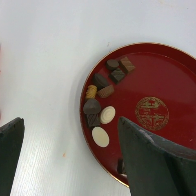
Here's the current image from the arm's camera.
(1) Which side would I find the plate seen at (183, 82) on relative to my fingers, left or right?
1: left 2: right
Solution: 2
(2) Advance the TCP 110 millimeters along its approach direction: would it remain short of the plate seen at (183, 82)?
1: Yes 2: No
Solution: 1
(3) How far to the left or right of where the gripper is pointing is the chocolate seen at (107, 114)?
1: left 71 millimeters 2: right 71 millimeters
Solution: 2
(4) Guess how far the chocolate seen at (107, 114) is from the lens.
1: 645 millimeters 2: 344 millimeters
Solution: 2
